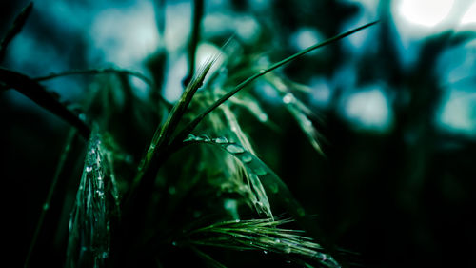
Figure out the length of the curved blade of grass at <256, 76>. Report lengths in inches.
about 4.0 in

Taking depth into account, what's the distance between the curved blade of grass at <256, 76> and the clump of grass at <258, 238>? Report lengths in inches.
about 2.7 in

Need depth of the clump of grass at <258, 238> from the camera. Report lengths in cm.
about 14.5 cm

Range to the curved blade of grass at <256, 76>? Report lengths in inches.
about 5.6 in

